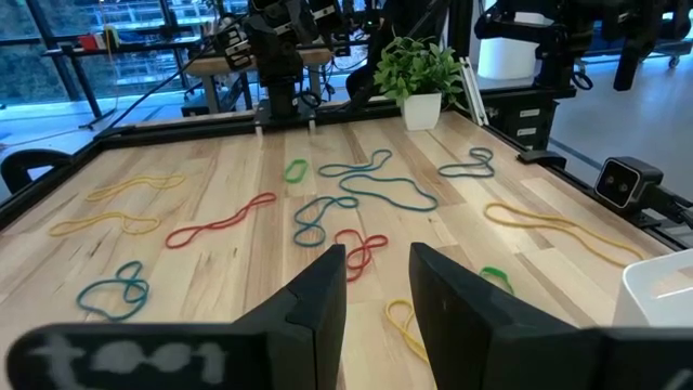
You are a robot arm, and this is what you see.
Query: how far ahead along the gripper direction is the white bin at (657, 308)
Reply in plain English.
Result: Along the gripper's pointing direction, the white bin at (657, 308) lies ahead of the fingertips by 7.8 cm.
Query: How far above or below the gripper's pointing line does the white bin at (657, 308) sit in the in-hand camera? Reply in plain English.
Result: The gripper-frame vertical offset from the gripper line to the white bin at (657, 308) comes out to 7.7 cm down.
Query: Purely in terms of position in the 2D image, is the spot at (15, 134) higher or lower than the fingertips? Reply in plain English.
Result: In the 2D image, the spot at (15, 134) appears higher than the fingertips.
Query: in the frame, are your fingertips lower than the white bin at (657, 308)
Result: No.
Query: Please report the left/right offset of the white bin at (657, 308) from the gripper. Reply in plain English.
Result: The side-to-side move that centers the gripper on the white bin at (657, 308) is 17.5 cm to the right.
